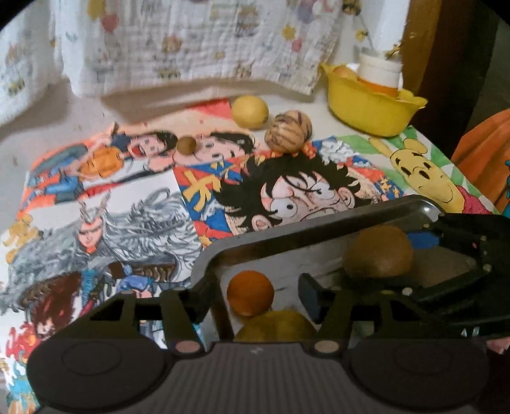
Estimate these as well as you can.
**Please give distance of the cartoon-printed bench cover at pixel 127,204 from the small brown ball-shaped fruit at pixel 186,144.
A: 111 millimetres B: 452 millimetres C: 224 millimetres D: 55 millimetres**
A: 111 millimetres

**Distance between the yellow plastic bowl at pixel 370,110 and the dark metal rectangular tray at pixel 286,229 please
A: 546 millimetres B: 286 millimetres**
B: 286 millimetres

**Distance of the small round orange fruit at pixel 250,293 from the lens?
A: 152 millimetres B: 76 millimetres**
A: 152 millimetres

